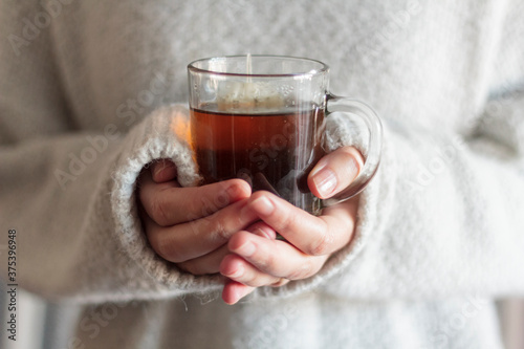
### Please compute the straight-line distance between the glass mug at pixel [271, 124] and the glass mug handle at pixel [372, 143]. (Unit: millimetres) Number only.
69

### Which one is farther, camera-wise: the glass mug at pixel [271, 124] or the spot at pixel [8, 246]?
spot at pixel [8, 246]

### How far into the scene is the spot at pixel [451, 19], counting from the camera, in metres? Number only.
0.529

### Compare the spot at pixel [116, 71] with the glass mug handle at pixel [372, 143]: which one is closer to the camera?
glass mug handle at pixel [372, 143]

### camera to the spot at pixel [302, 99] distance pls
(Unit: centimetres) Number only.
38.2

